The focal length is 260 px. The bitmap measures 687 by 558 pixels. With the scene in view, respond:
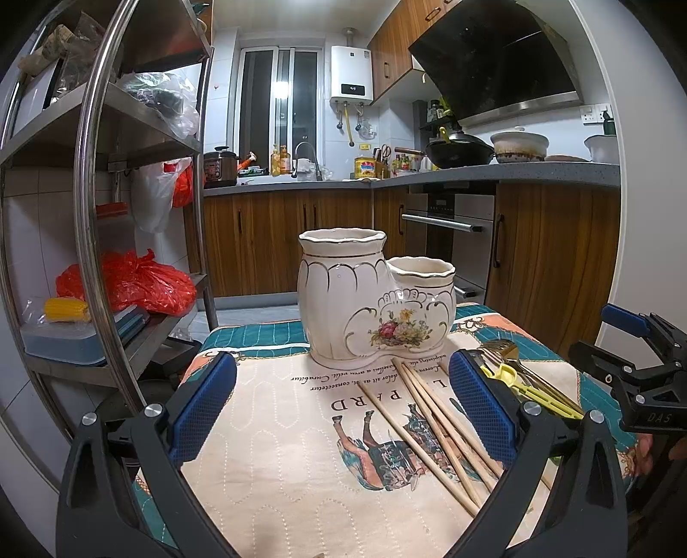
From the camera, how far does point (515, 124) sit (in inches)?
37.81

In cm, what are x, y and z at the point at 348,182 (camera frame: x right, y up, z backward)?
(5.3, 60.7, -154.2)

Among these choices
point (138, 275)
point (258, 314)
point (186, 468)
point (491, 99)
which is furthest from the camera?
point (258, 314)

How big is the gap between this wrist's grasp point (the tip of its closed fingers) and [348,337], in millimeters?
109

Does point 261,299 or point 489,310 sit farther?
point 261,299

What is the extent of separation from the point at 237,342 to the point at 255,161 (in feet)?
6.898

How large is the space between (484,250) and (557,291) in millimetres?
287

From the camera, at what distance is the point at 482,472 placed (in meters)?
0.123

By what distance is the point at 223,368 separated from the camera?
9.9 cm

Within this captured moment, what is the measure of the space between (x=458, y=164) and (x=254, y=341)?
1197 millimetres

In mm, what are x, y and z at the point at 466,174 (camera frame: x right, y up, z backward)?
(388, 327, -699)

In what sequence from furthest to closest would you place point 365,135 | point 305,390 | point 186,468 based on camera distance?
point 365,135 → point 305,390 → point 186,468

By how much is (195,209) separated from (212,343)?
1.976 feet

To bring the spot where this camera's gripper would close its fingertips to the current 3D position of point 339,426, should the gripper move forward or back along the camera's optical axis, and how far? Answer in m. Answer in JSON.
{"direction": "forward", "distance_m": 0.053}

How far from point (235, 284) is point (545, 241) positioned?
5.275 feet

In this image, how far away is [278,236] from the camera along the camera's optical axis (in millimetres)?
1565

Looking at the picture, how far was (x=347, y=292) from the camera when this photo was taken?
22.6 centimetres

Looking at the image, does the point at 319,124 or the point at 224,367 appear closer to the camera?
the point at 224,367

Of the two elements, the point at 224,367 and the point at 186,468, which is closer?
the point at 224,367

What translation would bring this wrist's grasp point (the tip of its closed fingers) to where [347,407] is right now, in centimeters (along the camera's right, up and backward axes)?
(0.6, -7.1, -7.4)

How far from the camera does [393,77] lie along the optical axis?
140.0 cm

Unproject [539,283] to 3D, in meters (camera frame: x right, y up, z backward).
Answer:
(0.479, -0.005, -0.501)

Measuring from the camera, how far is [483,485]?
113mm

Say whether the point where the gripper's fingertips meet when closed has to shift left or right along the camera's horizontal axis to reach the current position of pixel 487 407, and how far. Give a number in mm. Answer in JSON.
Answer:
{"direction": "right", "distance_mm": 51}

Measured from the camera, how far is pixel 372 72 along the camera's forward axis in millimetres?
1680

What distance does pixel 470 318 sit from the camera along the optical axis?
0.348m

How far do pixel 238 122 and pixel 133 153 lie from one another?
66.44 inches
